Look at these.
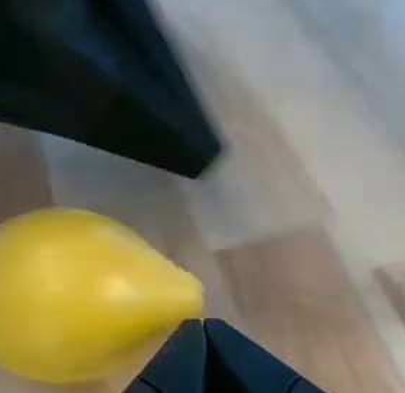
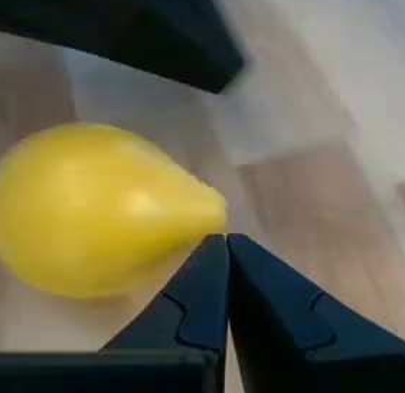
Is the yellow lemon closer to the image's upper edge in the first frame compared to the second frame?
no
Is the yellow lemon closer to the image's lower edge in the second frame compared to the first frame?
no
